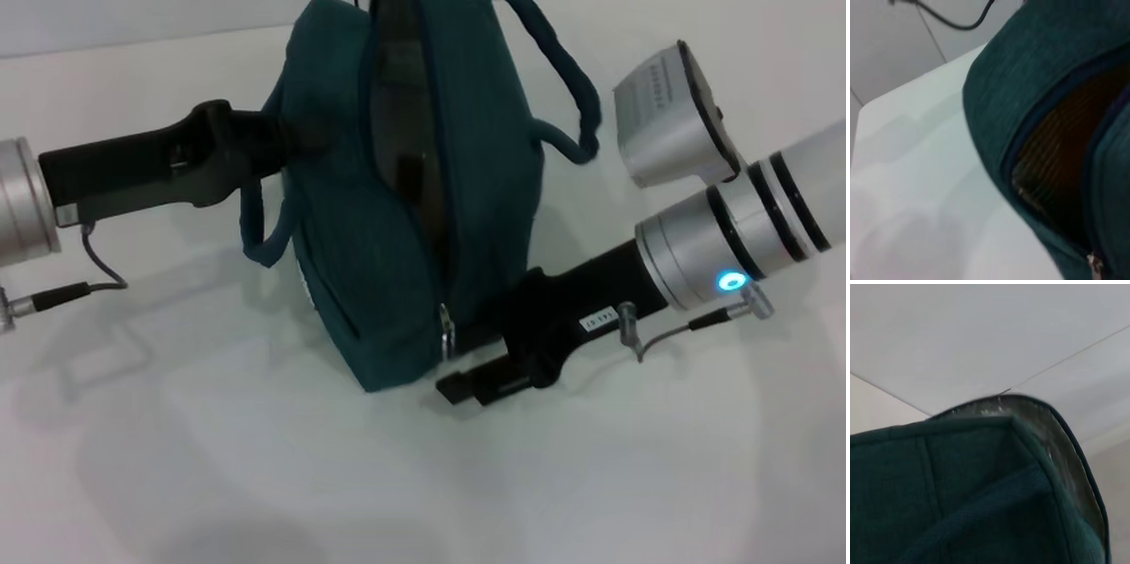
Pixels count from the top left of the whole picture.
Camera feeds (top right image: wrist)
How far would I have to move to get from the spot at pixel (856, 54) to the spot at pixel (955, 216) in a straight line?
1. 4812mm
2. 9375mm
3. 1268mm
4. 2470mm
3
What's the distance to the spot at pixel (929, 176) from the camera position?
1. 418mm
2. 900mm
1
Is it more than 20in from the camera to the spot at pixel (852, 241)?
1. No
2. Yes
1
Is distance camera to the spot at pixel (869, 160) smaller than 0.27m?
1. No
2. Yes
1
